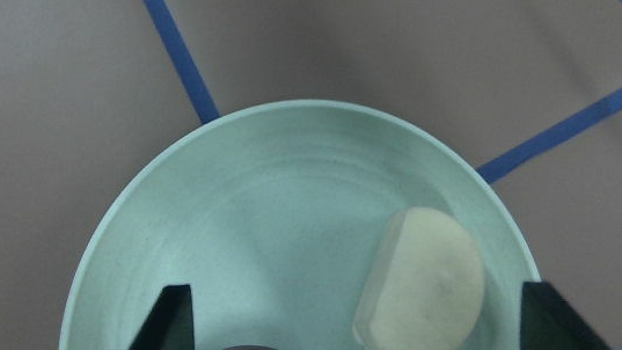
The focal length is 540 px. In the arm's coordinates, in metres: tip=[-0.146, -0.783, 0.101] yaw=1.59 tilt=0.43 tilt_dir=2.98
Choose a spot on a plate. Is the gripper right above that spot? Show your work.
Plate: pixel (265, 210)
Spot straight below the gripper: (323, 290)
Gap right in the picture ≈ -0.026 m
Gap up in the picture ≈ 0.036 m
Picture right, in the arm's axes = (cos(yaw), sin(yaw)) = (cos(1.59), sin(1.59)) = (-0.019, 1.000)
Picture up, in the arm's axes = (-sin(yaw), cos(yaw)) = (-1.000, -0.019)
Move = gap right * picture right + gap up * picture up = -0.026 * (-0.019, 1.000) + 0.036 * (-1.000, -0.019) = (-0.036, -0.027) m
Target = tip + move = (-0.146, -0.783) + (-0.036, -0.027) = (-0.182, -0.810) m
Distance to move = sqrt((-0.036)^2 + (-0.027)^2) = 0.045 m
Lined up (within 0.02 m)? 0.045 >= 0.02, so no
